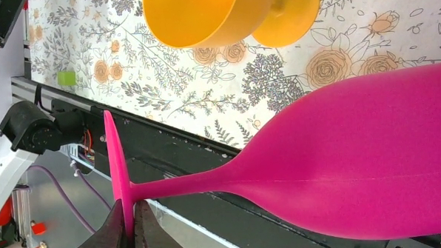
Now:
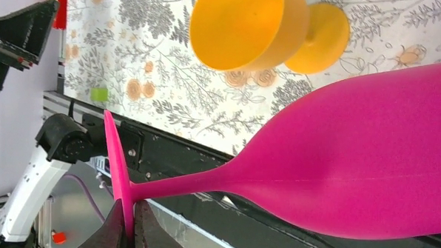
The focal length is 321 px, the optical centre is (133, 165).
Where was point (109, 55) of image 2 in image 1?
[74, 35]
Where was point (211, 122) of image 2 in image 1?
[182, 103]
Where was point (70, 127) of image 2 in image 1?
[37, 115]
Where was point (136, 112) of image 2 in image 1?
[105, 95]
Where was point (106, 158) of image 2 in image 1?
[78, 146]
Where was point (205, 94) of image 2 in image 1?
[174, 73]
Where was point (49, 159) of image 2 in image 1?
[14, 149]
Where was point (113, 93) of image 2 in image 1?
[81, 76]
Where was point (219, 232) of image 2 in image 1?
[195, 217]
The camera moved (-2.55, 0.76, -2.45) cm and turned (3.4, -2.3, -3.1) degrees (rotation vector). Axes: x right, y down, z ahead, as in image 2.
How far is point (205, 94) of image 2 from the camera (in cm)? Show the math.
Match in image 1: (174, 73)
Lens distortion: small
Corrected for the turn = (174, 73) rotated by (-3.4, 2.3, 3.1) degrees = (191, 95)
Shift in x = 191 - 205 = -14 px
Pixels from centre = 191 - 133 = 58 px
Depth = (focal length * move right - pixels from centre * move ahead) / shift = (321 * (-2.55) - 58 * (-2.45)) / (-14) = (-818.55 - (-142.1)) / (-14) = -676.45 / (-14) = 48.3 cm
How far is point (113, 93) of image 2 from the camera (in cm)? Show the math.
Match in image 1: (81, 76)
Lens distortion: small
Corrected for the turn = (81, 76) rotated by (-3.4, 2.3, 3.1) degrees = (99, 94)
Shift in x = 99 - 113 = -14 px
Pixels from centre = 99 - 133 = -34 px
Depth = (focal length * move right - pixels from centre * move ahead) / shift = (321 * (-2.55) - (-34) * (-2.45)) / (-14) = (-818.55 - 83.3) / (-14) = -901.85 / (-14) = 64.4 cm
